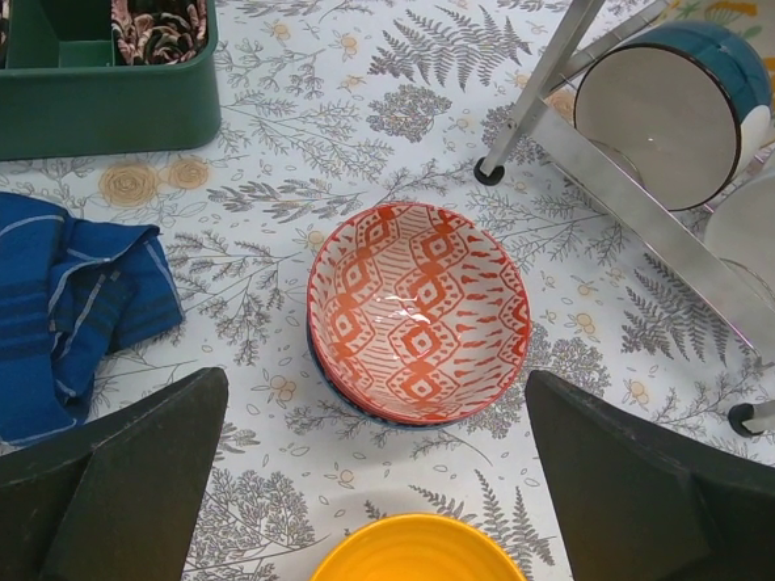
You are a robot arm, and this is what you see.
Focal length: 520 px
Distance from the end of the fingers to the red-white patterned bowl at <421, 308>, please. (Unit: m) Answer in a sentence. The Euclidean distance from the gripper fingertips to the red-white patterned bowl at <421, 308> is 0.164 m.
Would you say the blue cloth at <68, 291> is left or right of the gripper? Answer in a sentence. To reach the blue cloth at <68, 291>, the hand has to go left.
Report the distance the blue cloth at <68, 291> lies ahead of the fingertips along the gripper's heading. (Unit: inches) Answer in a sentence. The gripper's remaining advance to be level with the blue cloth at <68, 291> is 4.0 in.
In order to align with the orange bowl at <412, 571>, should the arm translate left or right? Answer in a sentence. Relative to the end effector, the orange bowl at <412, 571> falls on the right.
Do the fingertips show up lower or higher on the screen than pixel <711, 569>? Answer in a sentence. In the picture, the fingertips appear higher than pixel <711, 569>.
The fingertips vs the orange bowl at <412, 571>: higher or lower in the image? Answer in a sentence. In the image, the fingertips appear higher than the orange bowl at <412, 571>.
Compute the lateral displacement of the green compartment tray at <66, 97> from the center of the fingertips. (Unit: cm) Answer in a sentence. The left-right offset of the green compartment tray at <66, 97> with respect to the end effector is 18.8 cm to the left.
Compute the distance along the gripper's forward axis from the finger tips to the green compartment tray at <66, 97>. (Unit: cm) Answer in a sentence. The along-axis distance from the fingertips to the green compartment tray at <66, 97> works out to 21.3 cm.
